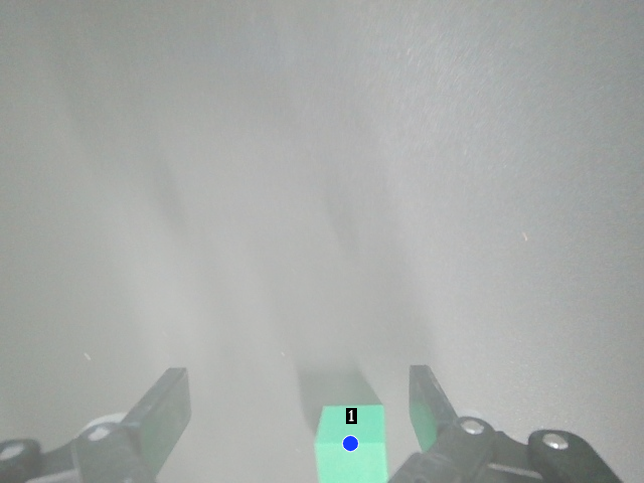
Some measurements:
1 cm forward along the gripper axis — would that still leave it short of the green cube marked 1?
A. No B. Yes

B. Yes

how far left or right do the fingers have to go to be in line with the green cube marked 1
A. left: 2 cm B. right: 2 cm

B. right: 2 cm

